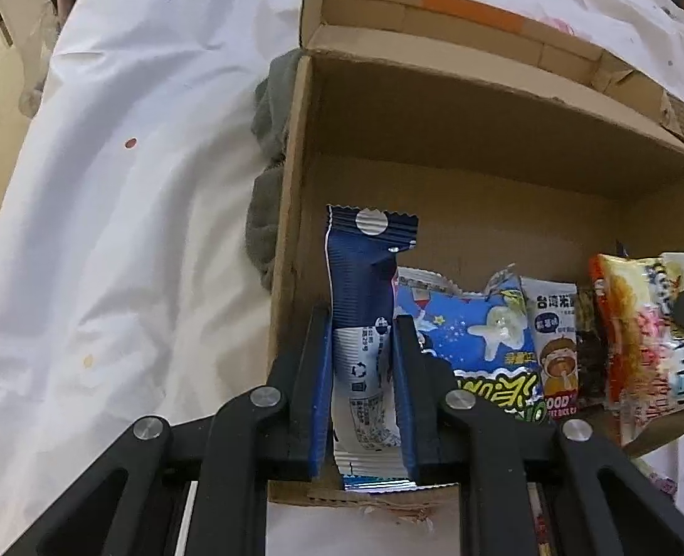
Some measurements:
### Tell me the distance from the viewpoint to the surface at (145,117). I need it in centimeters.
About 27.3 centimeters.

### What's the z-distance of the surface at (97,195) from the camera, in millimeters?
About 249 millimeters.

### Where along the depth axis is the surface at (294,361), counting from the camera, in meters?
About 0.098 meters.

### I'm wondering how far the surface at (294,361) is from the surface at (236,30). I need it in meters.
About 0.376 meters.

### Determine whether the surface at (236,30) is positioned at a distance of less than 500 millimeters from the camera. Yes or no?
Yes.

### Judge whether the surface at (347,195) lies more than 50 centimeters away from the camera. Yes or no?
No.

